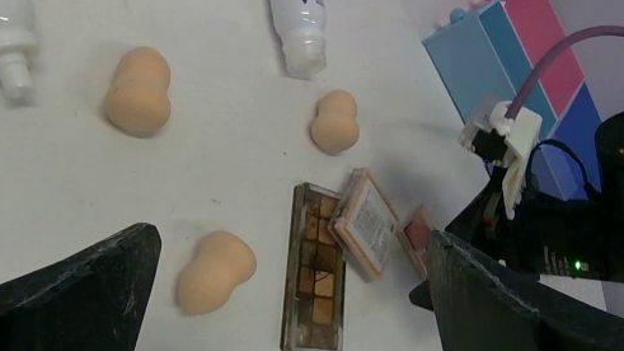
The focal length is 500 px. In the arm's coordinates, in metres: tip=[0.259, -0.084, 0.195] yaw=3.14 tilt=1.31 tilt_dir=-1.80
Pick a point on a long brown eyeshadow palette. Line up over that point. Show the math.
Long brown eyeshadow palette: pixel (315, 268)
Going straight down, the gripper lands at: (88, 296)
Error right in the image ≈ 0.164 m
Error up in the image ≈ 0.035 m
Image right, in the arm's axes = (cos(yaw), sin(yaw)) = (cos(3.14), sin(3.14)) = (-1.000, 0.002)
Image up, in the arm's axes = (-sin(yaw), cos(yaw)) = (-0.002, -1.000)
Move = error right × image right + error up × image up = 0.164 × (-1.000, 0.002) + 0.035 × (-0.002, -1.000) = (-0.164, -0.035) m
New position = tip + move = (0.259, -0.084) + (-0.164, -0.035) = (0.095, -0.119) m
Distance to move = √((-0.164)² + (-0.035)²) = 0.168 m
Lined up already (within 0.02 m)? 0.168 ≥ 0.02, so no
